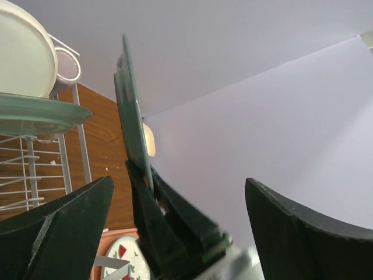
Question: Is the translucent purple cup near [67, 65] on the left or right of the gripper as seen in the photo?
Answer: left

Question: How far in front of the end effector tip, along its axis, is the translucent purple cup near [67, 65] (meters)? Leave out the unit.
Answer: 0.354

